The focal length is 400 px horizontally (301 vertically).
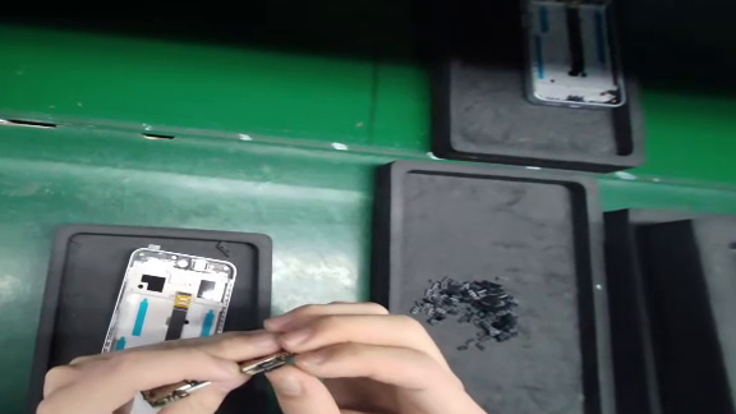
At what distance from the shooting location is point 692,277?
388mm

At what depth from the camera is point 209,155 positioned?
307mm

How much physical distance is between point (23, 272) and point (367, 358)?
9.31 inches

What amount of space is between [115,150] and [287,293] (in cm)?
20.1

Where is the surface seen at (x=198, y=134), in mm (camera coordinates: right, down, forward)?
(-123, -81, 310)

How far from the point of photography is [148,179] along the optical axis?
0.916ft

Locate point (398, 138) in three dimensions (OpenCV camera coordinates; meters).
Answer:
(0.021, -0.077, 0.398)

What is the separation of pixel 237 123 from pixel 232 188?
7.9cm

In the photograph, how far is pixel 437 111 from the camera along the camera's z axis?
40.9cm

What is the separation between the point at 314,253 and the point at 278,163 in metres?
0.099

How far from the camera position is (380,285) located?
1.091ft

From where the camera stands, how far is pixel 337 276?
333mm

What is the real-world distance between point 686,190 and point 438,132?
22.8 centimetres

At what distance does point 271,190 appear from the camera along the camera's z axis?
0.325m

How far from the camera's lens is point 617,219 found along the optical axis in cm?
42.6

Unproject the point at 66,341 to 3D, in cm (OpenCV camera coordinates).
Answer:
(-18.3, 12.1, 20.8)

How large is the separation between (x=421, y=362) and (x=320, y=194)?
0.649 ft

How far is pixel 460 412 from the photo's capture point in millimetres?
182
